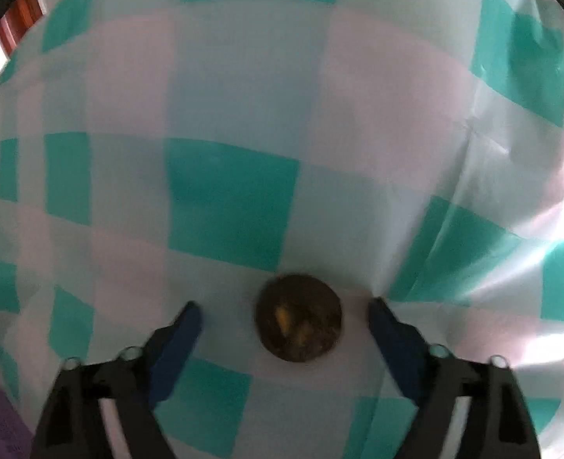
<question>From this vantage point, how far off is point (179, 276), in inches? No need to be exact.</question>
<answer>4</answer>
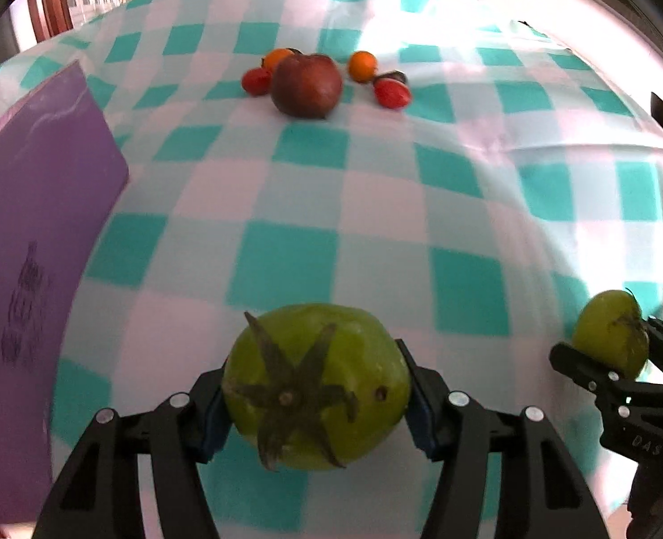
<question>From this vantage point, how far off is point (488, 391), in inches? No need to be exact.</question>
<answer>5</answer>
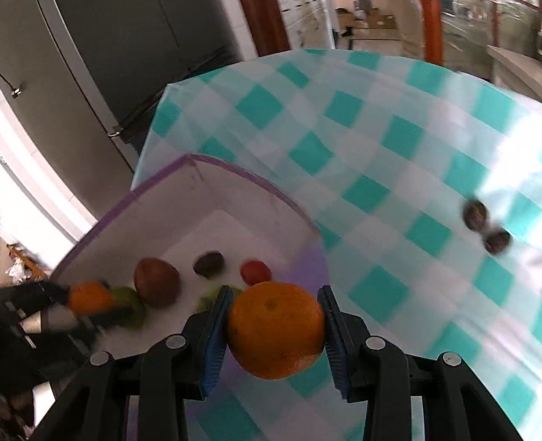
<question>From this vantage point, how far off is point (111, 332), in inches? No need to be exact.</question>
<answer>13</answer>
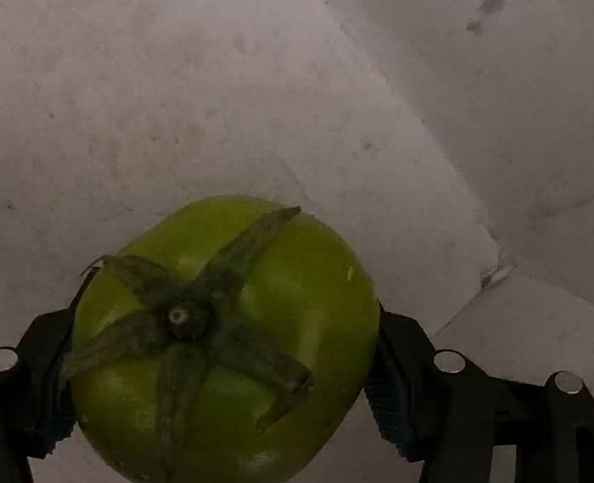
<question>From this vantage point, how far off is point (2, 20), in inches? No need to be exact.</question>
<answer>4</answer>
